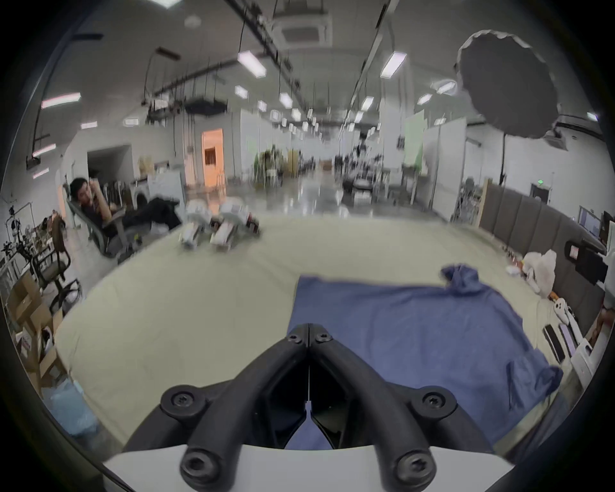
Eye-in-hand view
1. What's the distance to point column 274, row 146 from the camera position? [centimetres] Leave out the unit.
652
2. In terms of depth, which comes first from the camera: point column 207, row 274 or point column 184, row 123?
point column 207, row 274
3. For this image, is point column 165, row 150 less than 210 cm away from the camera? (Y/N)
N.
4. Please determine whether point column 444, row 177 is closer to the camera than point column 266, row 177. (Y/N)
Y.
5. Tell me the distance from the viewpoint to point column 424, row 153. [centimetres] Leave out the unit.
314
